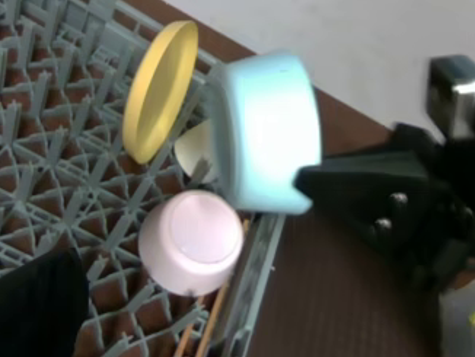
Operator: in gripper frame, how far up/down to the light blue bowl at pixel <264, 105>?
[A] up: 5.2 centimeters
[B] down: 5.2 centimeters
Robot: B
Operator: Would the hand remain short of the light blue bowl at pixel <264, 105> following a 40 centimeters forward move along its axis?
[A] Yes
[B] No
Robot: B
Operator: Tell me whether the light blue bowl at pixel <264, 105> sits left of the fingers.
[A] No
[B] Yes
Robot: B
